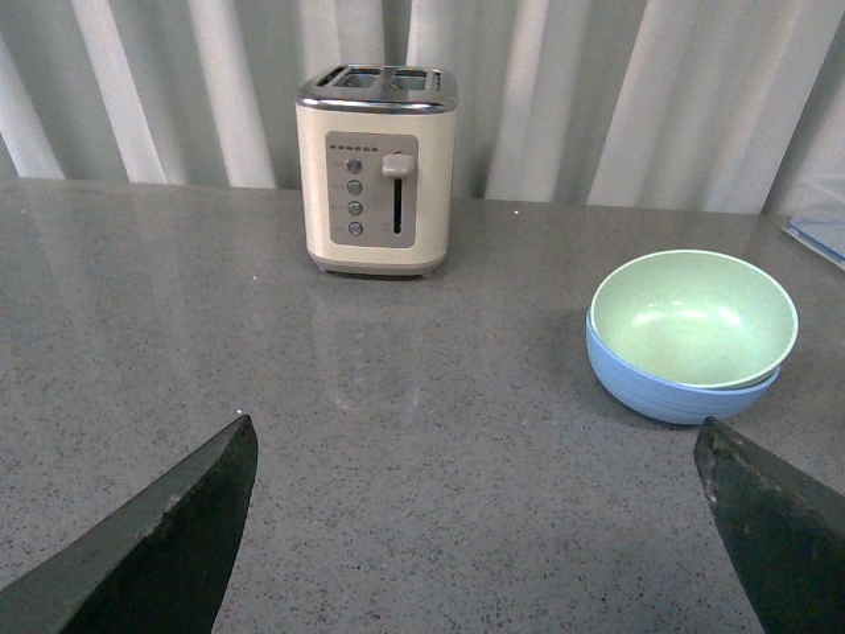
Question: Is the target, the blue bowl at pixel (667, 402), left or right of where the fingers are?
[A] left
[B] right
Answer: [B] right

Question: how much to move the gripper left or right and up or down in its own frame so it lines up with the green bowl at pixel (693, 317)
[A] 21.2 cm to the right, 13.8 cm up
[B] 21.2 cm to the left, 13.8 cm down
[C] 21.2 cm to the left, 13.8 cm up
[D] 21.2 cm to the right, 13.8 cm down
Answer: [D] 21.2 cm to the right, 13.8 cm down

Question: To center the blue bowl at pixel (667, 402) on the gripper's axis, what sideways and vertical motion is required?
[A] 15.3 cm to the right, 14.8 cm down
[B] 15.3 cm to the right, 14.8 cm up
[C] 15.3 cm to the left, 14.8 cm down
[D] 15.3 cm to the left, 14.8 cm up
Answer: [A] 15.3 cm to the right, 14.8 cm down

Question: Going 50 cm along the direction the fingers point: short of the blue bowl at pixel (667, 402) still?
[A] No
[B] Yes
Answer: [A] No

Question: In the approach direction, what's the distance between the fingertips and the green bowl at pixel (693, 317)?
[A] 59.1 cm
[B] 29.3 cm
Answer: [B] 29.3 cm

